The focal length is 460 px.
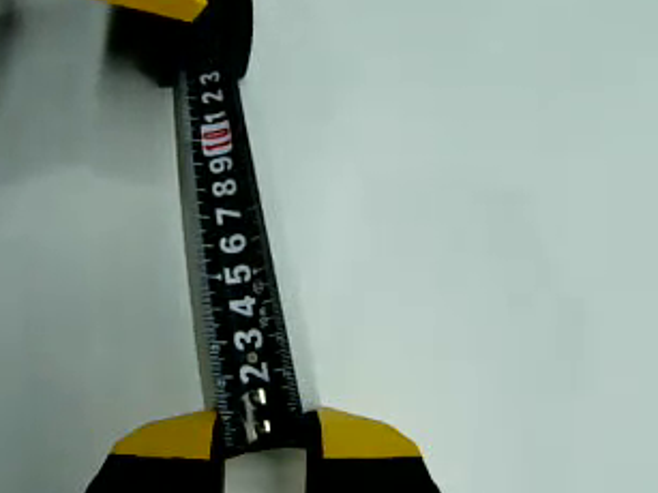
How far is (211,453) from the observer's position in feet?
0.278

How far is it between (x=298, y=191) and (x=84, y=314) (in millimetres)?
84

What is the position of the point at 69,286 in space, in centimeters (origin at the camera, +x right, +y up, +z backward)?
(-8.7, -1.6, -13.6)

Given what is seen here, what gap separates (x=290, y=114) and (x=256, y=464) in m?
0.124

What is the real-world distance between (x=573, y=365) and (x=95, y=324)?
0.165 metres

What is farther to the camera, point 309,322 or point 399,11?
point 399,11

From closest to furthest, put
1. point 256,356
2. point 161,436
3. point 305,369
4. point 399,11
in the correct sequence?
point 161,436 < point 256,356 < point 305,369 < point 399,11

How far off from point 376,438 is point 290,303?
59 millimetres

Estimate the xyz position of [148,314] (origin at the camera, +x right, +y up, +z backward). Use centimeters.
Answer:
(-5.7, -2.3, -13.6)

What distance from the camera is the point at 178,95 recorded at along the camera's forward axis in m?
0.155

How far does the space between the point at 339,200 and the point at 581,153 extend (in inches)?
4.45

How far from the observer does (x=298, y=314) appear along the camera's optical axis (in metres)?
0.142

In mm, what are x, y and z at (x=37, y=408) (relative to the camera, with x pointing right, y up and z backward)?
(-92, -57, -120)

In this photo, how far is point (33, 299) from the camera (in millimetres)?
132

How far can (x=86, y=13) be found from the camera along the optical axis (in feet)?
0.582

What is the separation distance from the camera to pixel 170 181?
0.501ft

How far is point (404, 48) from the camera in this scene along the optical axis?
0.185m

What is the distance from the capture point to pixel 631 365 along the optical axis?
147 millimetres

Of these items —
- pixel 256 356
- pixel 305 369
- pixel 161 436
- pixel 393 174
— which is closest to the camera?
pixel 161 436

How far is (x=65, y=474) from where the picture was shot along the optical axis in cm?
11.4

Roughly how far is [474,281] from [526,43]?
128mm

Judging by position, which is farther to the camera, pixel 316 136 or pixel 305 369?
pixel 316 136
